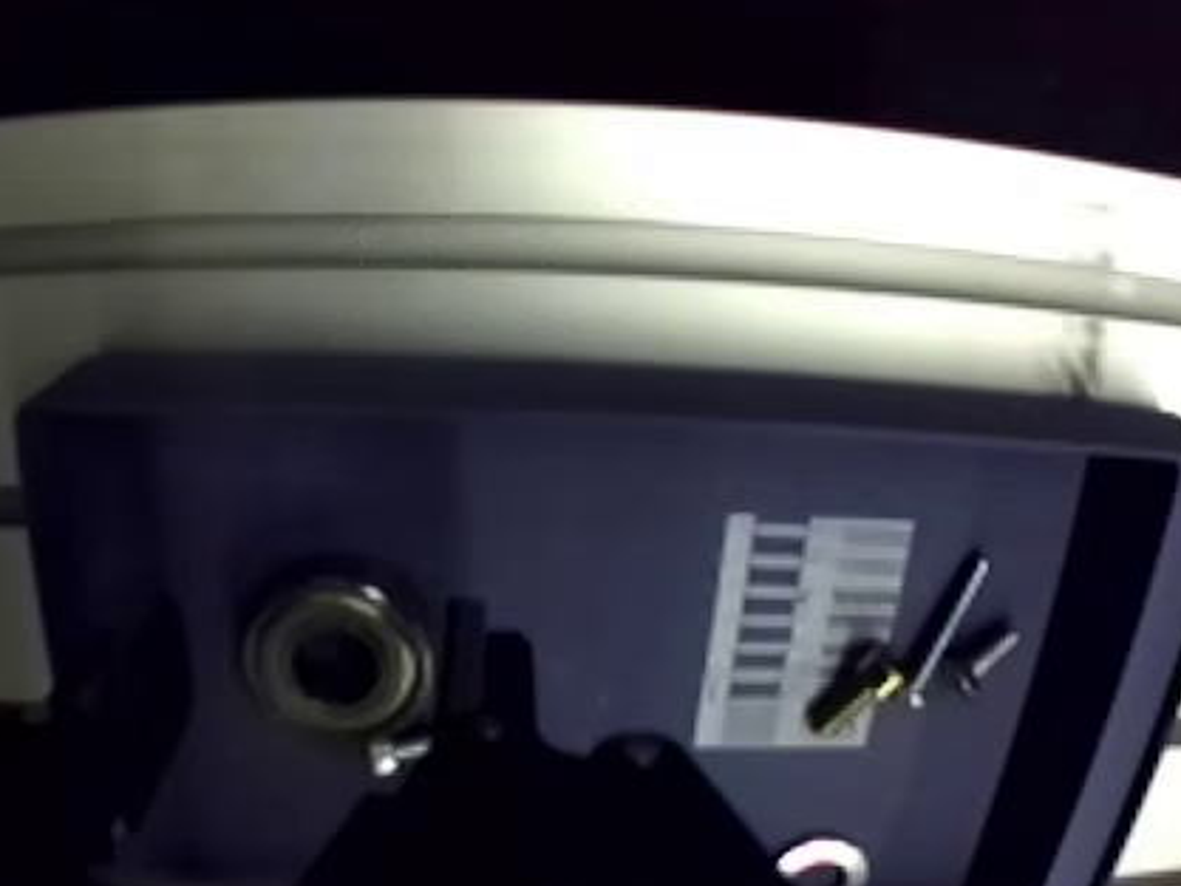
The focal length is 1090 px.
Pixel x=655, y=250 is 0 millimetres above the table.
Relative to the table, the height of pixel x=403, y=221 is 0 millimetres.
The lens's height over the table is 180 millimetres.
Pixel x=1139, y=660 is 28 millimetres above the table.
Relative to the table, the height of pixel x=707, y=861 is 96 millimetres.
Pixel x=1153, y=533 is 25 millimetres above the table.
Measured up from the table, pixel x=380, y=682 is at 18 millimetres.
